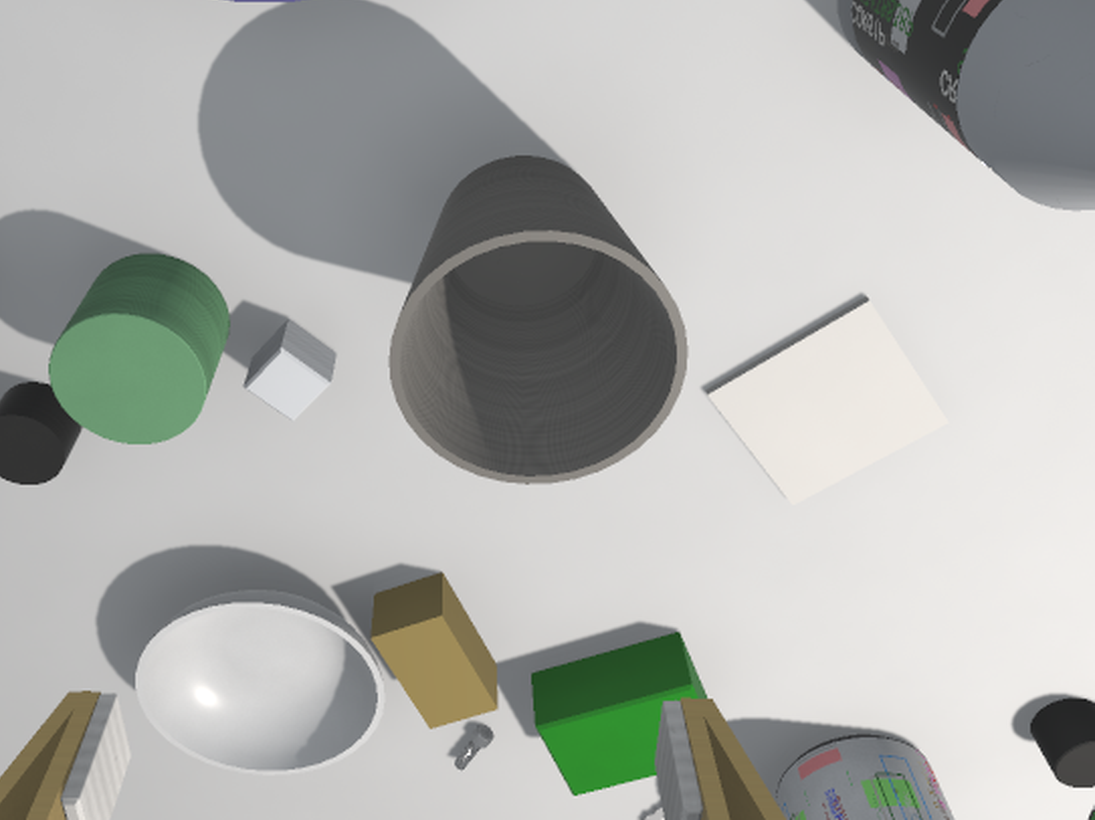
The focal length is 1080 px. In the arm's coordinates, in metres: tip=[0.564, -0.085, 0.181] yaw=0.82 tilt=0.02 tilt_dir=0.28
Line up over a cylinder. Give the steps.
Cylinder: pixel (140, 350)
Spot straight below the gripper: (430, 109)
Offset right in the picture ≈ -0.095 m
Offset up in the picture ≈ -0.067 m
Picture right, in the arm's axes = (cos(yaw), sin(yaw)) = (cos(0.82), sin(0.82)) = (0.682, 0.731)
Picture up, in the arm's axes = (-sin(yaw), cos(yaw)) = (-0.731, 0.682)
Move = offset right × picture right + offset up × picture up = -0.095 × (0.682, 0.731) + (-0.067) × (-0.731, 0.682) = (-0.016, -0.115) m
Goal = tip + move = (0.564, -0.085) + (-0.016, -0.115) = (0.548, -0.200) m
Distance to move = √((-0.016)² + (-0.115)²) = 0.116 m
Already lined up (within 0.02 m)? 0.116 ≥ 0.02, so no
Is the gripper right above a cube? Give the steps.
Cube: pixel (289, 370)
Spot straight below the gripper: (430, 109)
Offset right in the picture ≈ -0.050 m
Offset up in the picture ≈ -0.088 m
Picture right, in the arm's axes = (cos(yaw), sin(yaw)) = (cos(0.82), sin(0.82)) = (0.682, 0.731)
Picture up, in the arm's axes = (-sin(yaw), cos(yaw)) = (-0.731, 0.682)
Move = offset right × picture right + offset up × picture up = -0.050 × (0.682, 0.731) + (-0.088) × (-0.731, 0.682) = (0.030, -0.097) m
Goal = tip + move = (0.564, -0.085) + (0.030, -0.097) = (0.594, -0.182) m
Distance to move = √(0.030² + (-0.097)²) = 0.102 m
Lined up (within 0.02 m)? 0.102 ≥ 0.02, so no
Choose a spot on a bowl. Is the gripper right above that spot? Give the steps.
Bowl: pixel (261, 683)
Spot straight below the gripper: (430, 109)
Offset right in the picture ≈ -0.079 m
Offset up in the picture ≈ -0.268 m
Picture right, in the arm's axes = (cos(yaw), sin(yaw)) = (cos(0.82), sin(0.82)) = (0.682, 0.731)
Picture up, in the arm's axes = (-sin(yaw), cos(yaw)) = (-0.731, 0.682)
Move = offset right × picture right + offset up × picture up = -0.079 × (0.682, 0.731) + (-0.268) × (-0.731, 0.682) = (0.142, -0.241) m
Goal = tip + move = (0.564, -0.085) + (0.142, -0.241) = (0.706, -0.326) m
Distance to move = √(0.142² + (-0.241)²) = 0.280 m
Lined up (within 0.02 m)? 0.280 ≥ 0.02, so no
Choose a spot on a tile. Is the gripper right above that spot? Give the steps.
Tile: pixel (827, 402)
Spot straight below the gripper: (430, 109)
Offset right in the picture ≈ 0.150 m
Offset up in the picture ≈ -0.113 m
Picture right, in the arm's axes = (cos(yaw), sin(yaw)) = (cos(0.82), sin(0.82)) = (0.682, 0.731)
Picture up, in the arm's axes = (-sin(yaw), cos(yaw)) = (-0.731, 0.682)
Move = offset right × picture right + offset up × picture up = 0.150 × (0.682, 0.731) + (-0.113) × (-0.731, 0.682) = (0.185, 0.033) m
Goal = tip + move = (0.564, -0.085) + (0.185, 0.033) = (0.749, -0.052) m
Distance to move = √(0.185² + 0.033²) = 0.188 m
Lined up (within 0.02 m)? 0.188 ≥ 0.02, so no
